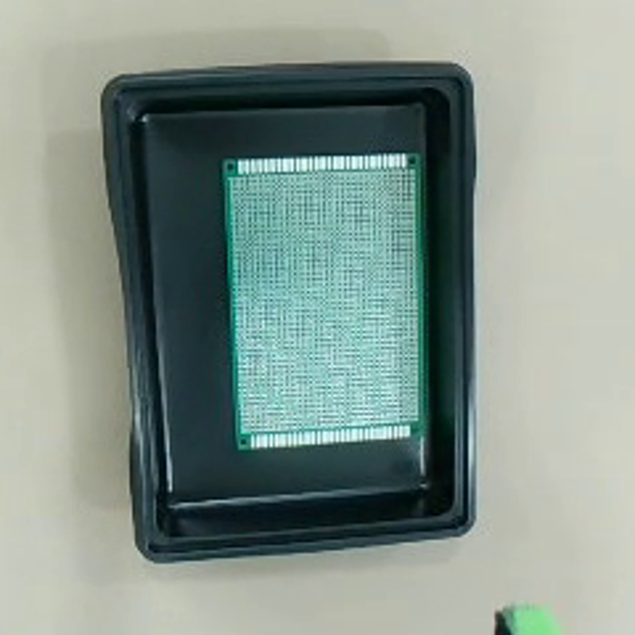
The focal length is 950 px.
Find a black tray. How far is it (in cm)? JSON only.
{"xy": [212, 496], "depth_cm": 40.0}
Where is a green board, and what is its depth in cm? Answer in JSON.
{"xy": [324, 231], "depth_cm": 38.1}
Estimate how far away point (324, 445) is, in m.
0.400
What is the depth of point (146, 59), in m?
0.366
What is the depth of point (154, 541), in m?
0.373
